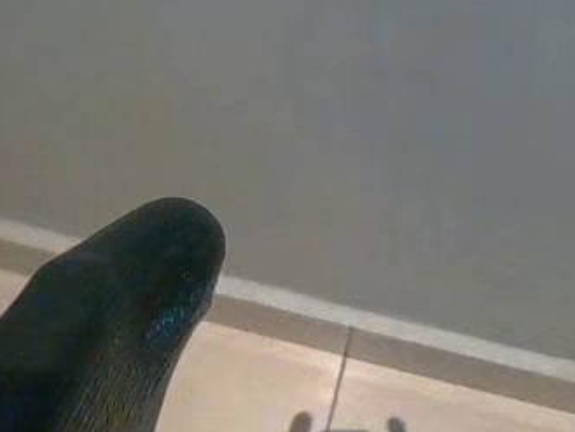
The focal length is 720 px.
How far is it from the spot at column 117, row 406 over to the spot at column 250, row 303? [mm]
589
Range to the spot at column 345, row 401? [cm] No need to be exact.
71
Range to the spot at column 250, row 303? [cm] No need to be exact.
66
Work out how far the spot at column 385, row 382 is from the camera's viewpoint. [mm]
719
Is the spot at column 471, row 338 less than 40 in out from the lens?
yes
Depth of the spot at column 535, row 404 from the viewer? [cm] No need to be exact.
70
